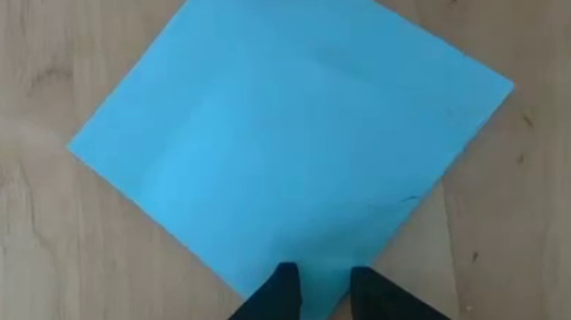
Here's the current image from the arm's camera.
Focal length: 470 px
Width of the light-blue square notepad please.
Close to 2.8 inches.
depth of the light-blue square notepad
It's 4.1 inches away.
